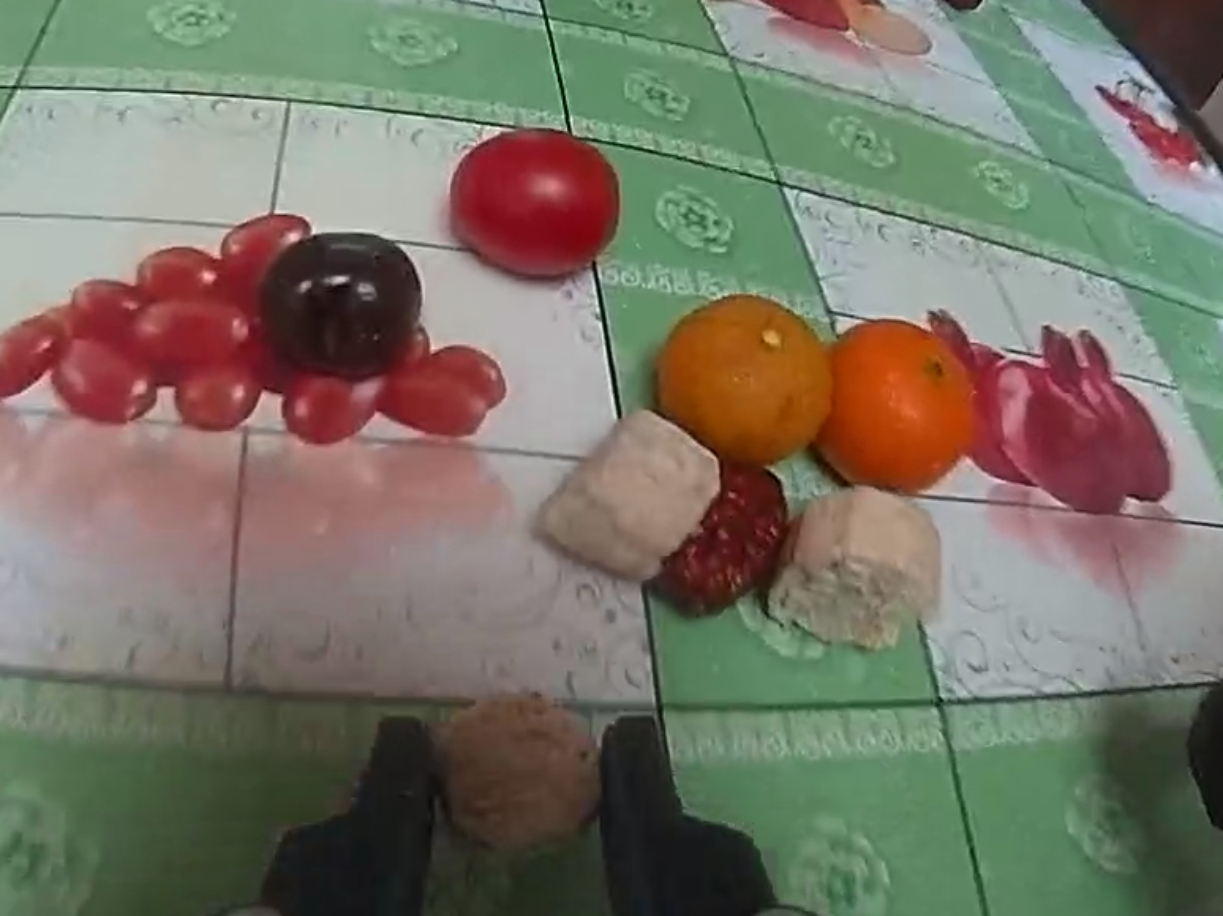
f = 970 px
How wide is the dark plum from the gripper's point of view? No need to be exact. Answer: 3 cm.
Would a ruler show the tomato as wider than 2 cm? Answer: Yes.
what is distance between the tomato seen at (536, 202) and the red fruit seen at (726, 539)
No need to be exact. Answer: 7 cm.
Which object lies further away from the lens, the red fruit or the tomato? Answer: The tomato.
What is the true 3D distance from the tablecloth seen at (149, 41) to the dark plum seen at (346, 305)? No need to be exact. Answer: 12 cm.
